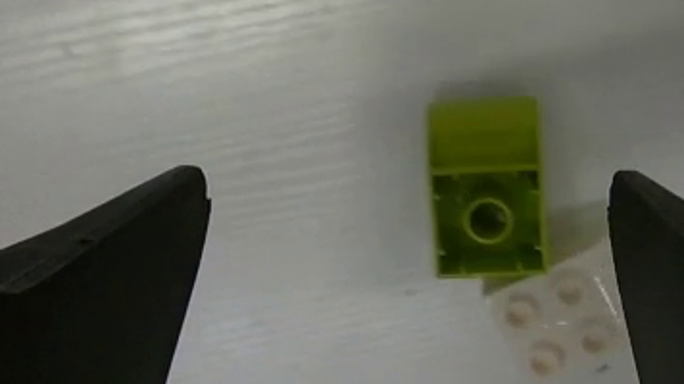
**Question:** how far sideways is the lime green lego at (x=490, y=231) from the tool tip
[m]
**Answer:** right by 0.022

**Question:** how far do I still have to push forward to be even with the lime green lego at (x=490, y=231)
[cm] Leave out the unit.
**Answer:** 2.4

